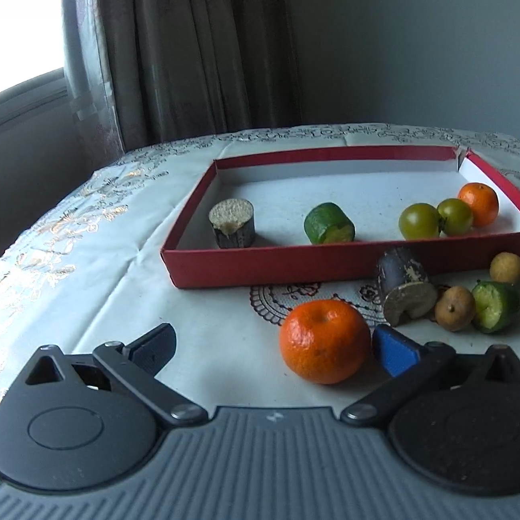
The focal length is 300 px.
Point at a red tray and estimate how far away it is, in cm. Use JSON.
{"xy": [363, 260], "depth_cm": 18.2}
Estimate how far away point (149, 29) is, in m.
0.52
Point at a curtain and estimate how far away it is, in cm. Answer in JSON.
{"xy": [187, 72], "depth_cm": 69.2}
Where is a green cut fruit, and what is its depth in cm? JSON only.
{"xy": [329, 223], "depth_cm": 20.2}
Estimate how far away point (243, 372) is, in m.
0.15
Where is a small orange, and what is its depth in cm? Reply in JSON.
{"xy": [479, 203], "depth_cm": 21.4}
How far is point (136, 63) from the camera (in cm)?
56.7
